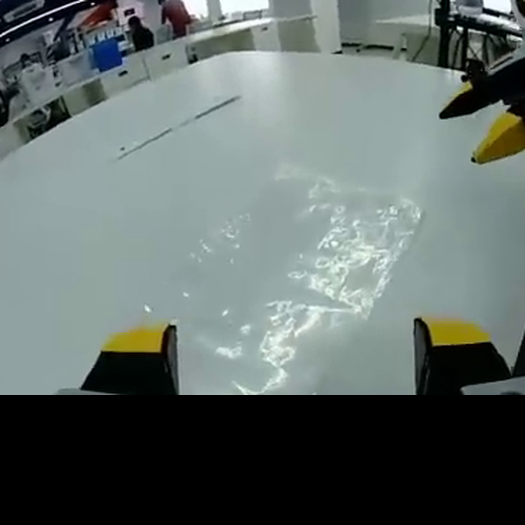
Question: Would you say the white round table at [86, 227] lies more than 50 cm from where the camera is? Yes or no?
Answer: no

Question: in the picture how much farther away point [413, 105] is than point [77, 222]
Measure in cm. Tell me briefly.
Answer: My estimate is 11.0 cm.

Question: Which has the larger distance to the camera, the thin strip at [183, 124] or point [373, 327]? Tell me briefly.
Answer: The thin strip at [183, 124], it's more distant.

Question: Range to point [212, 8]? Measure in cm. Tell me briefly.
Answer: It's roughly 533.5 cm from the lens.

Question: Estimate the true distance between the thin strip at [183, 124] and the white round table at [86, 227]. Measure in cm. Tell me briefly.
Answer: Best guess: 29.3 cm.

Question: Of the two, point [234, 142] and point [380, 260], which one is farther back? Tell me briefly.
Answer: Point [234, 142] is deeper.

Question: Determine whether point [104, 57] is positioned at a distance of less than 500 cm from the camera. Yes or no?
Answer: yes

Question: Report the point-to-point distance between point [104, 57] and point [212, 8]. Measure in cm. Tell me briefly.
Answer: That's roughly 435.5 cm.

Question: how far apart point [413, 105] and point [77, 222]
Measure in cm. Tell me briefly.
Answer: Best guess: 56.1 cm.

